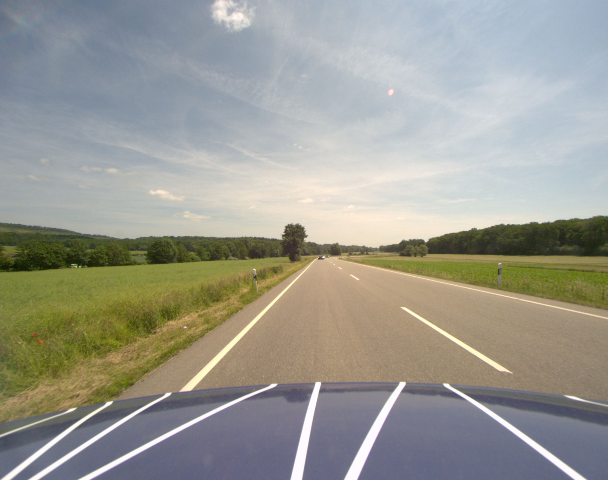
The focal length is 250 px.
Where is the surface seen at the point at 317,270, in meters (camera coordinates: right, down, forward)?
(1.51, 3.16, 25.61)

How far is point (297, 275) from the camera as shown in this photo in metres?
19.7

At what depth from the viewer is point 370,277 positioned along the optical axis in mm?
17141

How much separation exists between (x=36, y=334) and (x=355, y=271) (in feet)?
66.4

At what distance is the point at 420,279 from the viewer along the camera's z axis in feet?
48.5

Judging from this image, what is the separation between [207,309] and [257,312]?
2.85 meters

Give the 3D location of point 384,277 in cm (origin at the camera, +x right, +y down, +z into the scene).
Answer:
(564, 258, 1687)

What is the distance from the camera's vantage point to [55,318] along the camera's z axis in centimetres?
656

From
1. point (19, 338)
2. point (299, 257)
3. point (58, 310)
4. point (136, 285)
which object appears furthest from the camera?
point (299, 257)

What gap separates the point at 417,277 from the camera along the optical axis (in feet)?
52.5

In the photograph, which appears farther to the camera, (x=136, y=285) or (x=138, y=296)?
(x=136, y=285)

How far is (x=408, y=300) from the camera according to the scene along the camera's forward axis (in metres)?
8.36

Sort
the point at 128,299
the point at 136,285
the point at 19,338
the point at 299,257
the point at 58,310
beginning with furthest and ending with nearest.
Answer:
the point at 299,257
the point at 136,285
the point at 128,299
the point at 58,310
the point at 19,338

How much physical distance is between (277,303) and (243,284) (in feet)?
20.2

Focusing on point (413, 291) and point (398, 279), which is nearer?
point (413, 291)

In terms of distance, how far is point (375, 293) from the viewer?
10141 mm

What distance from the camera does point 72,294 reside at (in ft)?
37.9

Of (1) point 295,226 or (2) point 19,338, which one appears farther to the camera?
(1) point 295,226

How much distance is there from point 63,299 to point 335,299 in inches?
410

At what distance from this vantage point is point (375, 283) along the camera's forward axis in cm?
1329

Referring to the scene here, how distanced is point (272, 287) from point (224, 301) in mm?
2604

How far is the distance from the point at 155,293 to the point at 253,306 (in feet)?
16.8

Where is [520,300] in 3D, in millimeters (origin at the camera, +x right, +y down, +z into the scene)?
(7066, 1972, 7599)
